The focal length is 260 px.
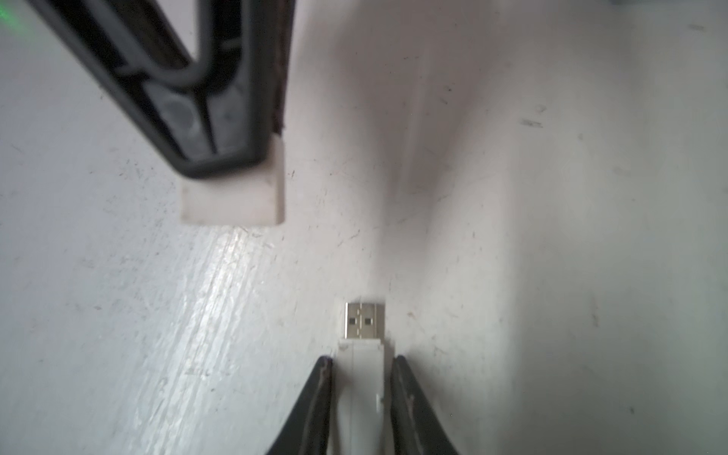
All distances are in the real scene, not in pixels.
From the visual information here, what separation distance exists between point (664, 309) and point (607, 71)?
0.361ft

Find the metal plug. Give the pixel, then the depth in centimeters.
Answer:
(364, 320), 10.0 centimeters

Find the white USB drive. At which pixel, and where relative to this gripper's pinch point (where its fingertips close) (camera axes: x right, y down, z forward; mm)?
(360,378), offset (-1, 0, -5)

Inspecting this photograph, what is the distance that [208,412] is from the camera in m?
0.094

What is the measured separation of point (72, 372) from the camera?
0.098 metres

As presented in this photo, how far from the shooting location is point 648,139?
121mm

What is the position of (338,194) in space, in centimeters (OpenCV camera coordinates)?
(-1.0, -1.3, 11.5)

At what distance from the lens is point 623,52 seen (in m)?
0.135

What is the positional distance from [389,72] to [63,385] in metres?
0.186

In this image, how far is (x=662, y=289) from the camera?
0.337 feet

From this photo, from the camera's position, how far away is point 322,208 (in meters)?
0.114

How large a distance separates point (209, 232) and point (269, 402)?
0.069 metres

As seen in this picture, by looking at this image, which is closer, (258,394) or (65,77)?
(258,394)

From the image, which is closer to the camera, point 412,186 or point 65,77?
point 412,186

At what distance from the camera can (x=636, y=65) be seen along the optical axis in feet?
0.435

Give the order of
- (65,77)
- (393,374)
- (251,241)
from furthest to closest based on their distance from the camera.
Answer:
(65,77)
(251,241)
(393,374)

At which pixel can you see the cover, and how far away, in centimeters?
(232, 200), 4.6 centimeters

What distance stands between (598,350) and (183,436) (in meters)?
0.157

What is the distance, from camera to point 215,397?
0.095m

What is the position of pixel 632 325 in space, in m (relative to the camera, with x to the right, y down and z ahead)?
(0.106, 0.036, 0.099)
